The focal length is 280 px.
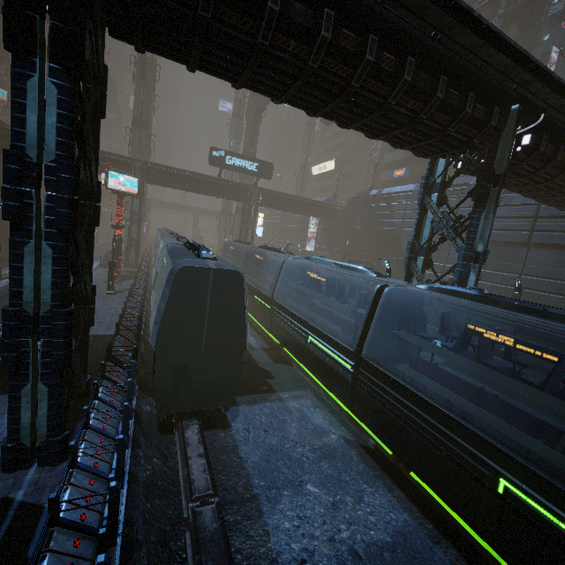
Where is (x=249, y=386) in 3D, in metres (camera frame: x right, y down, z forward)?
(-1.55, 4.87, 13.27)

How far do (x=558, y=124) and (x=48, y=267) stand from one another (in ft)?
55.4

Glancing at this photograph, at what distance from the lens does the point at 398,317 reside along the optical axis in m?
10.2

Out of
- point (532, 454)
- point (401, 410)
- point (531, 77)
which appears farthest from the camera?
point (531, 77)

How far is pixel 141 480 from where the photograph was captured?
7008 mm

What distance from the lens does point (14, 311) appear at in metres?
5.61

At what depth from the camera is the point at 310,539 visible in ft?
22.2

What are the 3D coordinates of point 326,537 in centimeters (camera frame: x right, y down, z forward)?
(106, 621, 688)

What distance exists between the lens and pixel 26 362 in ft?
19.3

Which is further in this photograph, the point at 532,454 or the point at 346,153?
the point at 346,153

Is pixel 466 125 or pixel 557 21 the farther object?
pixel 557 21

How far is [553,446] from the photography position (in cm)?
654

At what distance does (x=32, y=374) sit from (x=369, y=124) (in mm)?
11733

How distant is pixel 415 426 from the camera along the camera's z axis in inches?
312

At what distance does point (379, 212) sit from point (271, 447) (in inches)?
1221

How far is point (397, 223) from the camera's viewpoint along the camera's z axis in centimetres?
3153

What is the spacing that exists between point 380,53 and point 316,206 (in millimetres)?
33641

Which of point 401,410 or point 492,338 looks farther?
point 401,410

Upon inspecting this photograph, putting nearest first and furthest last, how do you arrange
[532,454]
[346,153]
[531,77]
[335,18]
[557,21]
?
[532,454] < [335,18] < [531,77] < [557,21] < [346,153]

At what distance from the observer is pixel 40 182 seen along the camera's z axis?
18.4ft

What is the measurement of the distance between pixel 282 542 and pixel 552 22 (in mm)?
50862

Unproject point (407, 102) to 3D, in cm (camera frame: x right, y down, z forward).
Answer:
(371, -534, 840)

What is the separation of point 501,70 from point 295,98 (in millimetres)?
6625
